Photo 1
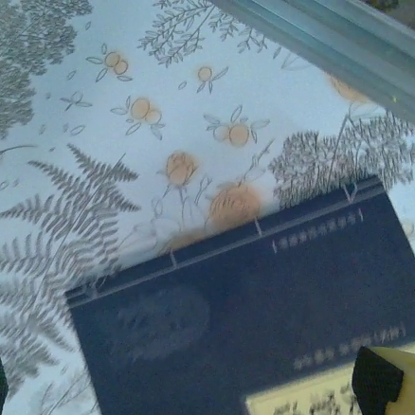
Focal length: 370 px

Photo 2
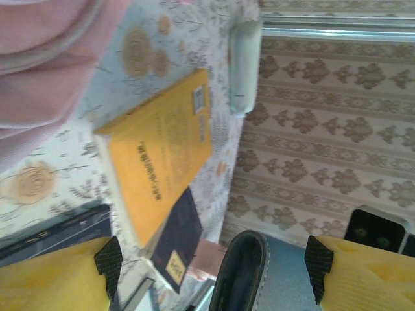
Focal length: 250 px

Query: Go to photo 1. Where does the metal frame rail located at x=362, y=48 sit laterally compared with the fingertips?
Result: 108 mm to the right
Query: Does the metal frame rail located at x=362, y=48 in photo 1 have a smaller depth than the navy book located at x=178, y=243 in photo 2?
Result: yes
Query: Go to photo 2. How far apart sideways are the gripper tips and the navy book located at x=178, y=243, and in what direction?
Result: 53 mm to the left
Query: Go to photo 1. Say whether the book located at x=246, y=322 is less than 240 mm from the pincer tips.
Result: yes
